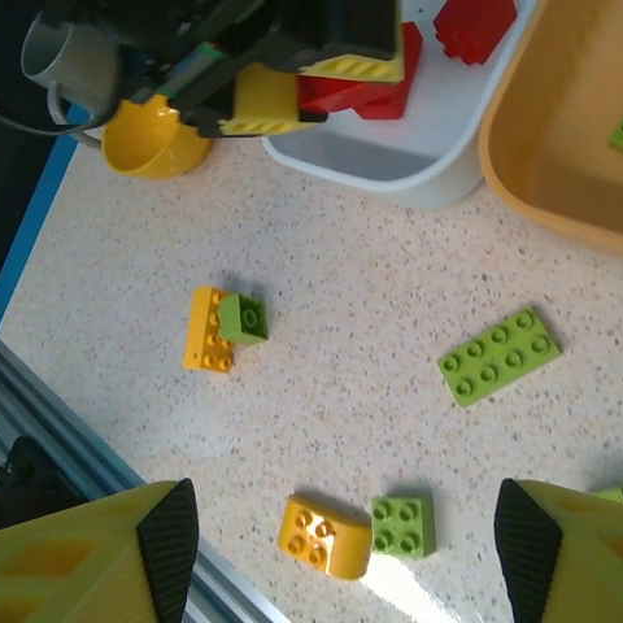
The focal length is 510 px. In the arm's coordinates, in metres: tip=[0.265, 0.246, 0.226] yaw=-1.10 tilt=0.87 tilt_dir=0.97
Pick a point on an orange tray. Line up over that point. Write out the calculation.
Orange tray: at (588, 55)
Where the gripper would land: (542, 474)
Offset right in the picture ≈ 0.056 m
Offset up in the picture ≈ 0.235 m
Picture right, in the arm's axes = (cos(yaw), sin(yaw)) = (cos(-1.10), sin(-1.10)) = (0.454, -0.891)
Picture up, in the arm's axes = (-sin(yaw), cos(yaw)) = (0.891, 0.454)
Move = offset right × picture right + offset up × picture up = 0.056 × (0.454, -0.891) + 0.235 × (0.891, 0.454) = (0.235, 0.057) m
New position = tip + move = (0.265, 0.246) + (0.235, 0.057) = (0.500, 0.303) m
Length of the move = √(0.235² + 0.057²) = 0.242 m
Lined up already (within 0.02 m)? 0.242 ≥ 0.02, so no
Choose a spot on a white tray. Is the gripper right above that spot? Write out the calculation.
White tray: at (418, 158)
Where the gripper would land: (542, 474)
Offset right in the picture ≈ -0.056 m
Offset up in the picture ≈ 0.207 m
Picture right, in the arm's axes = (cos(yaw), sin(yaw)) = (cos(-1.10), sin(-1.10)) = (0.454, -0.891)
Picture up, in the arm's axes = (-sin(yaw), cos(yaw)) = (0.891, 0.454)
Move = offset right × picture right + offset up × picture up = -0.056 × (0.454, -0.891) + 0.207 × (0.891, 0.454) = (0.159, 0.144) m
New position = tip + move = (0.265, 0.246) + (0.159, 0.144) = (0.424, 0.390) m
Length of the move = √(0.159² + 0.144²) = 0.215 m
Lined up (within 0.02 m)? 0.215 ≥ 0.02, so no
